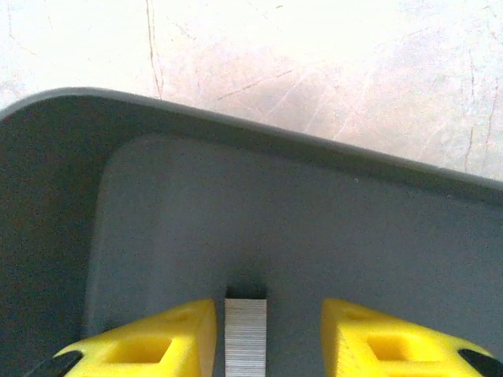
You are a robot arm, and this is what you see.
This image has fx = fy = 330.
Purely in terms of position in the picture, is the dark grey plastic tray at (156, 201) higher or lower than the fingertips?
In the picture, the dark grey plastic tray at (156, 201) appears higher than the fingertips.
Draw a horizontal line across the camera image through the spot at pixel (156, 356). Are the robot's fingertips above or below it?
The robot's fingertips appear above the spot at pixel (156, 356) in the camera image.
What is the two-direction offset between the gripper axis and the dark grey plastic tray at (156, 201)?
It's 3.3 cm to the left and 2.7 cm up.
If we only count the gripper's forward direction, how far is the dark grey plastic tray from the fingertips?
1.9 cm.
